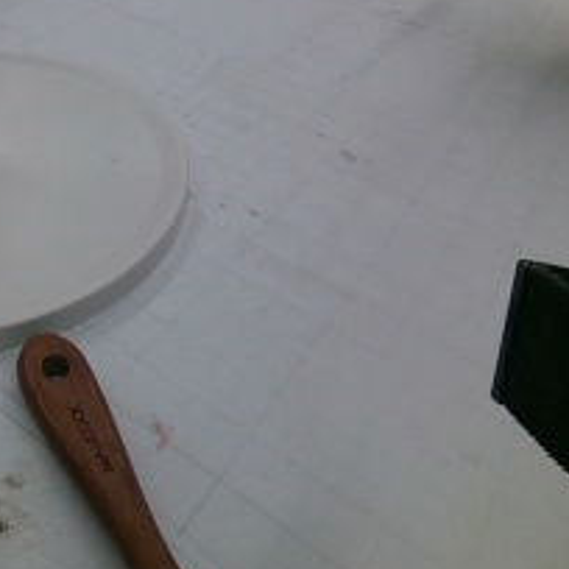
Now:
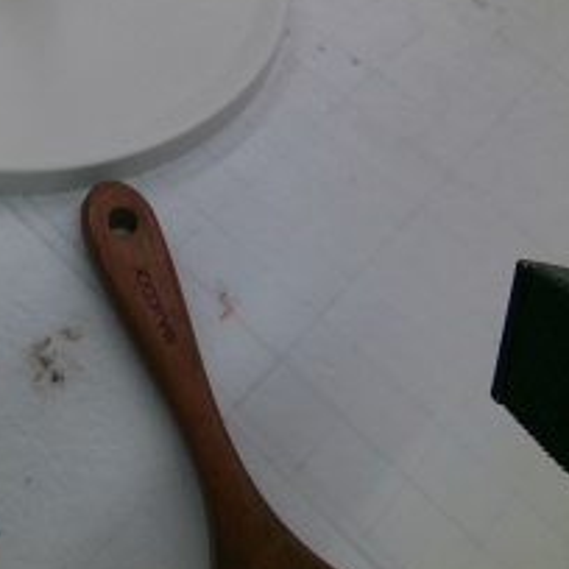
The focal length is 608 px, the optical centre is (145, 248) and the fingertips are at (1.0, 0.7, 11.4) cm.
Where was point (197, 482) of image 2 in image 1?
out of view
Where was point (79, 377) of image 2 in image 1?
[24, 524]
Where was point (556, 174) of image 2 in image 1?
[440, 283]
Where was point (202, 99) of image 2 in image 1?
[120, 255]
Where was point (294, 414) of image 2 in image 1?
[238, 532]
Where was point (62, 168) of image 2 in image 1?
out of view
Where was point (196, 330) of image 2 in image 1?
[133, 460]
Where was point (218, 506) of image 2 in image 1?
out of view
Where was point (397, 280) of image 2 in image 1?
[318, 391]
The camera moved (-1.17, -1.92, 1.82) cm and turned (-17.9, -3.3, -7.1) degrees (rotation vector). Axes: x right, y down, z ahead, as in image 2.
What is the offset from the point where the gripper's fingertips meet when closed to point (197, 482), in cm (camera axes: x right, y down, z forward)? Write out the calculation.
In image 1: out of view, so can't triangulate
Depth ~ 16.3 cm
Right of the camera = (x - centre x) * depth / focal length = (197 - 145) * 16.3 / 608 = 1.4 cm
Down from the camera = (y - centre y) * depth / focal length = (482 - 248) * 16.3 / 608 = 6.3 cm
Offset = (right, down, depth) - fingertips = (1.4, 6.3, 16.3) - (1.0, 0.7, 11.4) = (0.4, 5.6, 4.9) cm
Between the fingers? no
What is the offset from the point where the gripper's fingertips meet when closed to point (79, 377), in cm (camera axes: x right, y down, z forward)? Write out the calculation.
In image 1: (24, 524)
Lens distortion: small
With the camera's turn undone = (24, 524) rotated by (17.9, 3.3, 7.1) degrees = (49, 303)
Parallax in y = 303 - 377 = -74 px
Pixels from centre = 303 - 248 = 55 px
Depth = (focal length * move down - pixels from centre * move ahead) / parallax = (608 * (-1.92) - 55 * 1.82) / (-74) = (-1167.36 - 100.1) / (-74) = -1267.46 / (-74) = 17.1 cm
Right of the camera = (x - centre x) * depth / focal length = (79 - 145) * 17.1 / 608 = -1.9 cm
Down from the camera = (y - centre y) * depth / focal length = (377 - 248) * 17.1 / 608 = 3.6 cm
Offset = (right, down, depth) - fingertips = (-1.9, 3.6, 17.1) - (1.0, 0.7, 11.4) = (-2.9, 2.9, 5.7) cm
Between the fingers? no
